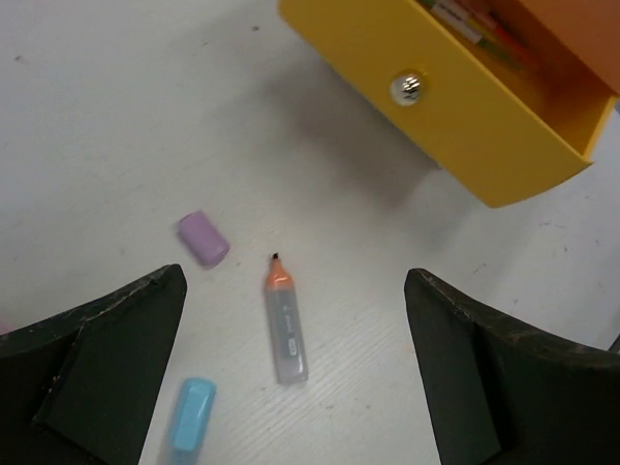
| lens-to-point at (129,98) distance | 34.1 centimetres |
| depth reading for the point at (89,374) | 8.8 centimetres |
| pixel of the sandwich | Not in the image |
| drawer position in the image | (470,134) |
